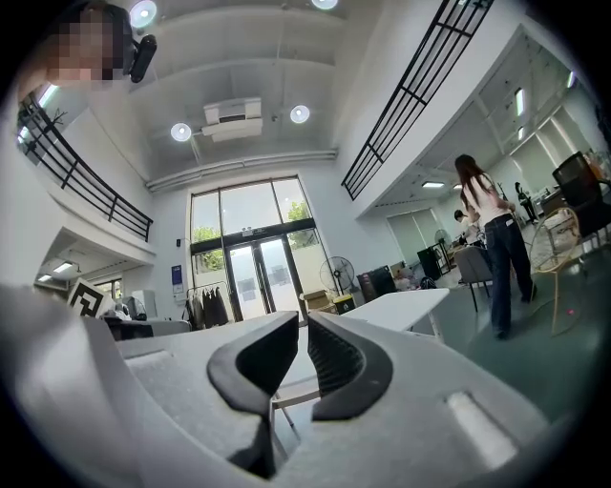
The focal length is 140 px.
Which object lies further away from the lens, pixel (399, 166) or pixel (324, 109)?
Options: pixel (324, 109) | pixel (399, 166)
pixel (324, 109)
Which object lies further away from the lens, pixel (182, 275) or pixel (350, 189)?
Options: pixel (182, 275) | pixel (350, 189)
pixel (350, 189)
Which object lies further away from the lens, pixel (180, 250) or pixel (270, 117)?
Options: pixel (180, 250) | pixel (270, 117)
pixel (270, 117)
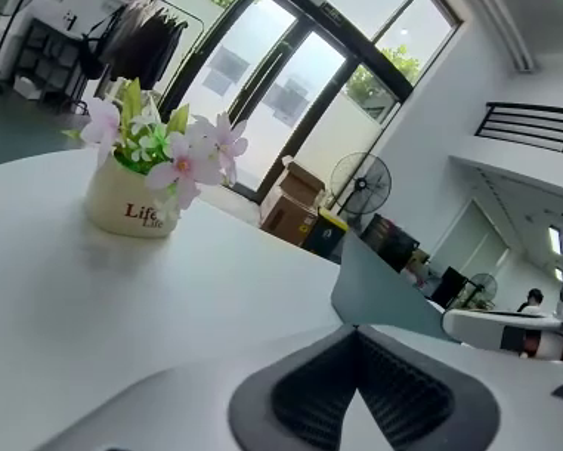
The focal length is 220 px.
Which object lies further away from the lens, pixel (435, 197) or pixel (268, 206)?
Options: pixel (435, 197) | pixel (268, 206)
pixel (435, 197)
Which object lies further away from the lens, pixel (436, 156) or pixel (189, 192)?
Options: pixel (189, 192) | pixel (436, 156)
pixel (436, 156)
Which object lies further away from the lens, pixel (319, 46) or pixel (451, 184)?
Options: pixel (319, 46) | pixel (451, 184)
pixel (451, 184)
